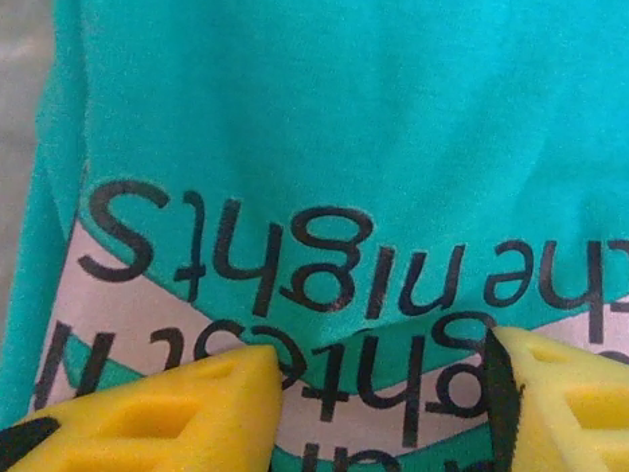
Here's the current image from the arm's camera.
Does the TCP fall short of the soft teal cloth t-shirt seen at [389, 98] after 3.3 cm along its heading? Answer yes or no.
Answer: no
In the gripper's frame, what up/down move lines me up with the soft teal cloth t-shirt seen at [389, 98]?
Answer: 4.1 cm up
